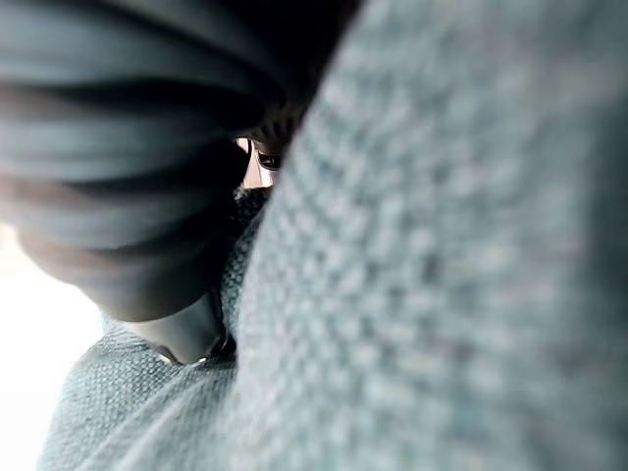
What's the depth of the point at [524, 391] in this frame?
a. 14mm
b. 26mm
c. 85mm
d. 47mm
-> b
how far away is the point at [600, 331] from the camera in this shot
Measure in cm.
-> 2.4cm
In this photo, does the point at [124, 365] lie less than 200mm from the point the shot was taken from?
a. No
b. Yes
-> b
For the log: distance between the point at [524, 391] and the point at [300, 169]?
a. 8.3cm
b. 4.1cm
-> b
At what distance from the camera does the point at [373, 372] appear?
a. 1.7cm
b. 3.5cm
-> b
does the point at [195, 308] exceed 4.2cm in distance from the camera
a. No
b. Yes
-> b
